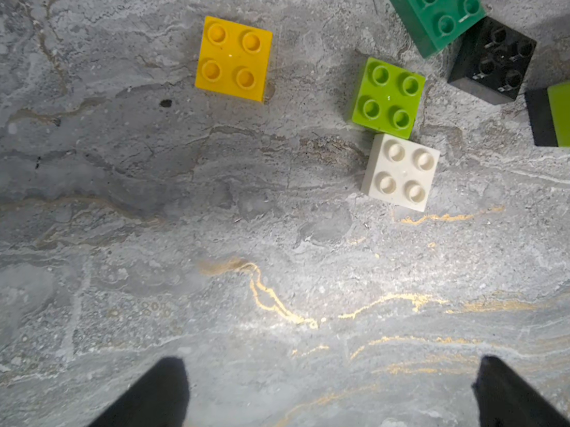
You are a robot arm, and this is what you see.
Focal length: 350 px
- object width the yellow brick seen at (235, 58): 1.3 inches
